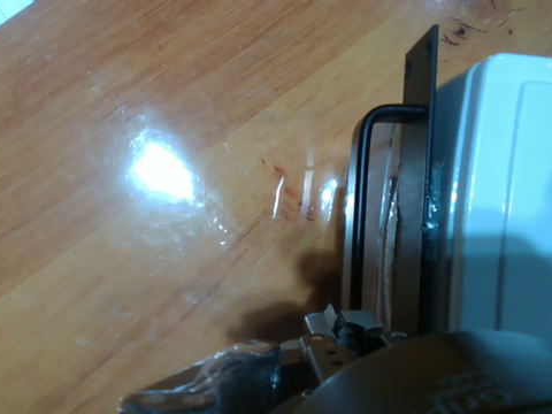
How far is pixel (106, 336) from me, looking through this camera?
roughly 38.6 cm
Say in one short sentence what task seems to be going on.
The gripper seems to be reaching toward a black handle, perhaps to grasp or pull it.
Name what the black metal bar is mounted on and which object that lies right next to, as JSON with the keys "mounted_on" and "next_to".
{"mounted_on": "flat dark plate", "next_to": "pale blue-white box-like object"}
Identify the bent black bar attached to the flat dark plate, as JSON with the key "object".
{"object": "handle"}
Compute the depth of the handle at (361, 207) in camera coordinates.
roughly 24.4 cm
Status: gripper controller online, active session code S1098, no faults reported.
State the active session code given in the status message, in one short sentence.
The active session code is S1098.
